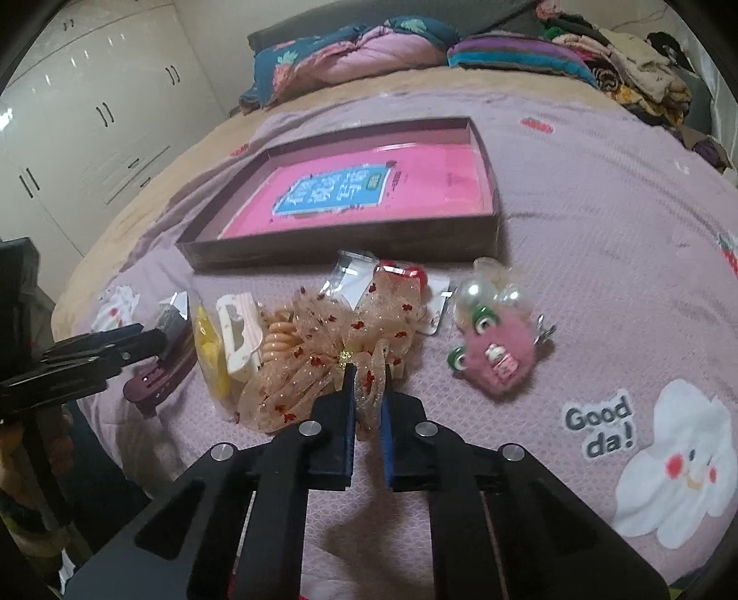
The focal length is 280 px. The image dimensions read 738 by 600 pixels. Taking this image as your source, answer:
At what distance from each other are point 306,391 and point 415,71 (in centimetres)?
124.2

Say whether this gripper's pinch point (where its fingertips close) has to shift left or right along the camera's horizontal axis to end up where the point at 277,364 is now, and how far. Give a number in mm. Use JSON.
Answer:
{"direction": "left", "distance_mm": 48}

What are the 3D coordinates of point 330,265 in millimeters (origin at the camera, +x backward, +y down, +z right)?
(-216, -29, -28)

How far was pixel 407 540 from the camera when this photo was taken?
94mm

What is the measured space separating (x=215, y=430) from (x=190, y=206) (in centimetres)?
40.1

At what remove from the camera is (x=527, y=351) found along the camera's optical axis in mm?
117

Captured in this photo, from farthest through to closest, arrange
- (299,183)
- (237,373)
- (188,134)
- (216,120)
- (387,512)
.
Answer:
(216,120) > (188,134) > (299,183) > (237,373) > (387,512)

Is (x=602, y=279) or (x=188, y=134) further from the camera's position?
(x=188, y=134)

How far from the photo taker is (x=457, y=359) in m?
0.14

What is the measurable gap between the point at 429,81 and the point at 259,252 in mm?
813

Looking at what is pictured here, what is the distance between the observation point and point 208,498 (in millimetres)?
47

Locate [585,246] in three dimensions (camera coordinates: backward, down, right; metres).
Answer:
(-0.163, -0.042, 0.164)

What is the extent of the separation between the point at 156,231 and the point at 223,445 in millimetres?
487

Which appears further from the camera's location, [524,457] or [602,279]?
[602,279]

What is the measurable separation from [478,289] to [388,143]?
0.931ft

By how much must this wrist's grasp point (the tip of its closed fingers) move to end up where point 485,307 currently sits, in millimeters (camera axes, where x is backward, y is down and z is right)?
(-2, -34, 57)

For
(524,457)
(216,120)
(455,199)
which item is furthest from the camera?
(216,120)

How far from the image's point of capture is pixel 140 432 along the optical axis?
16.3cm

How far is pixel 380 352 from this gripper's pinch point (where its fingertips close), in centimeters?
1.6

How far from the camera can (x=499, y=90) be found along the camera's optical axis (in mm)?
491

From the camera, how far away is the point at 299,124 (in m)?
0.53

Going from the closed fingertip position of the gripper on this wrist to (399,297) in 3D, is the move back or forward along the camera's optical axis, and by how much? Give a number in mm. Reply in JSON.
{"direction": "forward", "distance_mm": 31}

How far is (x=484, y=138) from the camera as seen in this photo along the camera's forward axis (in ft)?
0.99

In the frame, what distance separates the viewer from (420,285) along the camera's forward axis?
0.545ft

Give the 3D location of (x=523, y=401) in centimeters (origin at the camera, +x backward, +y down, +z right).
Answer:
(-12.1, 4.9, 7.9)

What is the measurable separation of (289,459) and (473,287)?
11.8 cm

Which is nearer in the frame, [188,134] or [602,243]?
[602,243]
